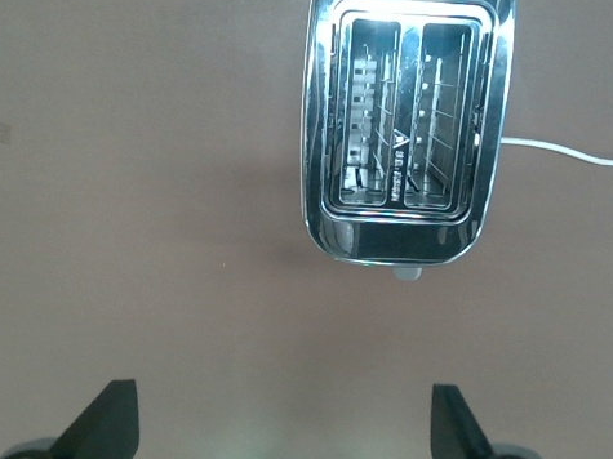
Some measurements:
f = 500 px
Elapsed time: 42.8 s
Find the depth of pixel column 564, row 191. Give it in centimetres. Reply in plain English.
Somewhere near 56.8 cm.
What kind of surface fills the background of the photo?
It is a plain, smooth, brownish-grey surface, like a tabletop.
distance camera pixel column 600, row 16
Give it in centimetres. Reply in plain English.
About 50.9 cm from the camera.
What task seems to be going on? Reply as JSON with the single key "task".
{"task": "moving the open gripper near a toaster"}
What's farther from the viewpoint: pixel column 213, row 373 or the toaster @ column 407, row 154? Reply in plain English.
Pixel column 213, row 373 lies farther out.
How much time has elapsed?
42.8 s
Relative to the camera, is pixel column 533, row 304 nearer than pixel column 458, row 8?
nope
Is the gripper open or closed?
Open
